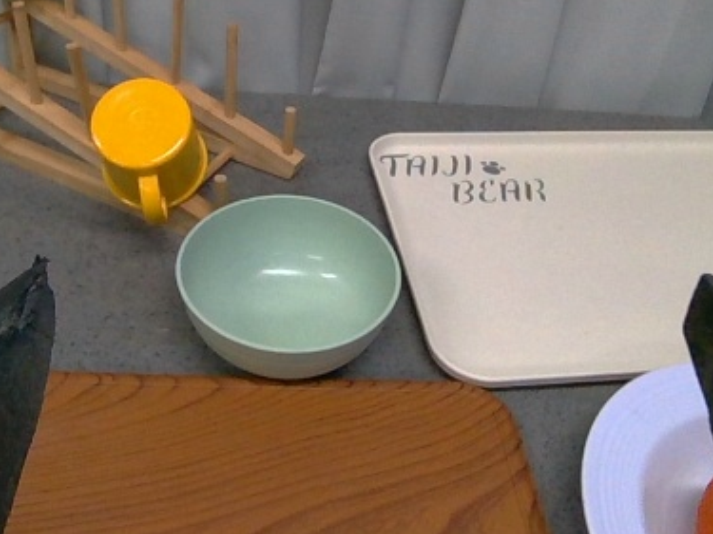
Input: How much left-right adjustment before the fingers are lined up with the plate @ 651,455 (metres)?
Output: right by 0.181
